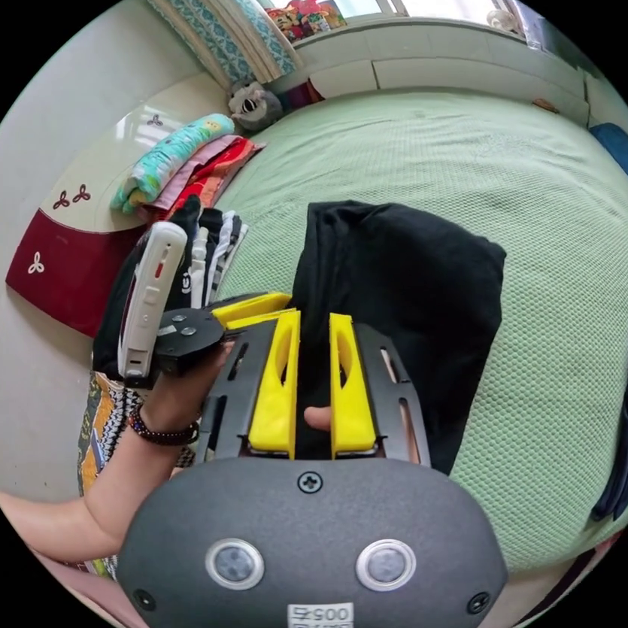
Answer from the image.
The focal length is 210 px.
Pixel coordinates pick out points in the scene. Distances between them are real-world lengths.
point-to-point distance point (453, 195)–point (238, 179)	31.9 in
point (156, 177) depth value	21.8 in
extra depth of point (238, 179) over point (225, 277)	12.0 in
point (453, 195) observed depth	11.8 in
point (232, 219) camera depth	17.6 in
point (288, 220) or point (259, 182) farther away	point (259, 182)
